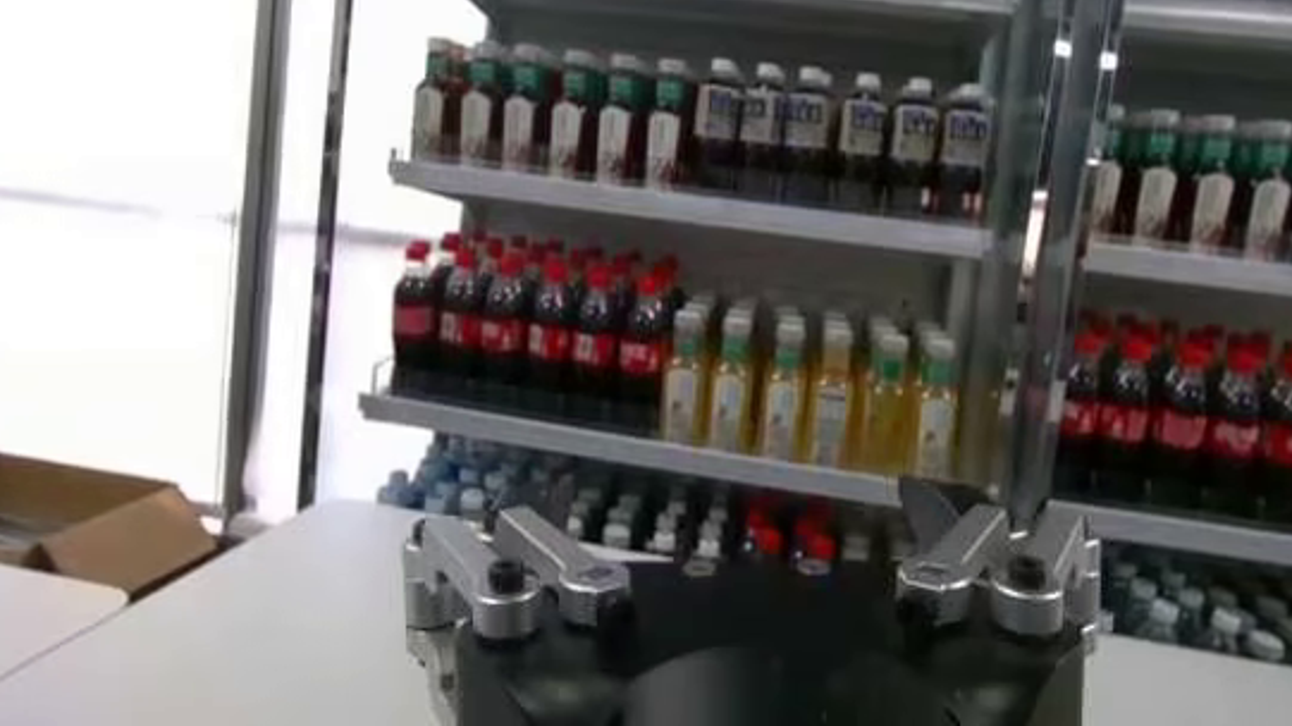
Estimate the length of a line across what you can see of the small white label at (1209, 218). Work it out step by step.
Real size ≈ 10.4 cm
Edge pixels: (1204, 249), (1218, 174)
Size in the image = √((1218 − 1204)² + (249 − 174)²) = 76 px
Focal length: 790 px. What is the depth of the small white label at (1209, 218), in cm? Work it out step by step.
Depth = focal length × real size / size in the image = 790 × 10.4 / 76 = 108.1 cm
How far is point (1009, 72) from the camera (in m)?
1.12
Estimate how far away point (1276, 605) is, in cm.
117.5
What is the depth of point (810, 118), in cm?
113.7
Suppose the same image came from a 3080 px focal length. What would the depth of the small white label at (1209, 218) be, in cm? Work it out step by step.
Depth = focal length × real size / size in the image = 3080 × 10.4 / 76 = 421.5 cm
